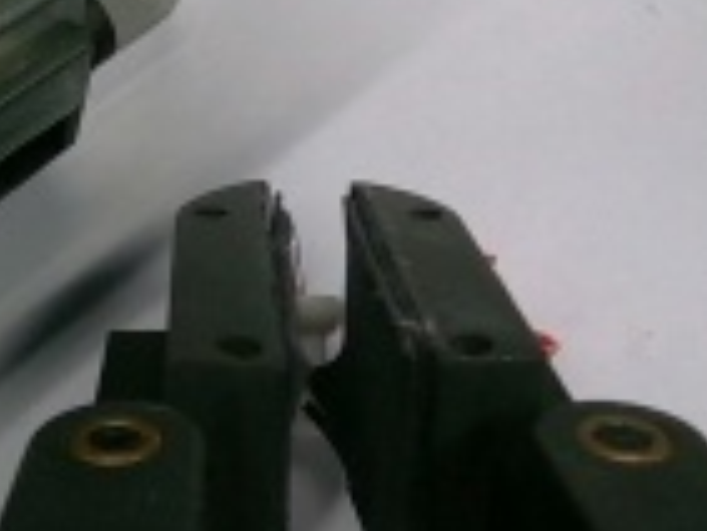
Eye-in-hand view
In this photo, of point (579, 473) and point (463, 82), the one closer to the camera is point (579, 473).
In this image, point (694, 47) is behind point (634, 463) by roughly 7.7 cm.
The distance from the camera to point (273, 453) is 7.7 cm.
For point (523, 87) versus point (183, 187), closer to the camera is point (183, 187).
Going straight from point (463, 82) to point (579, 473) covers 7.3 cm.
